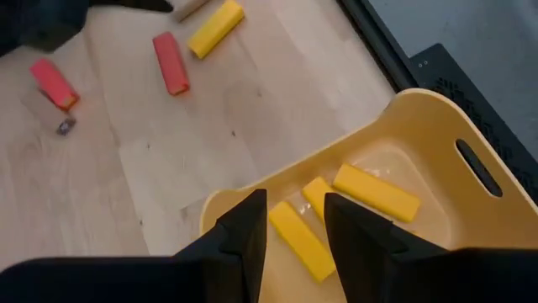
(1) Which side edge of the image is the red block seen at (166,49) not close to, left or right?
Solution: right
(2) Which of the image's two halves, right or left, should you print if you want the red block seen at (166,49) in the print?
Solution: left
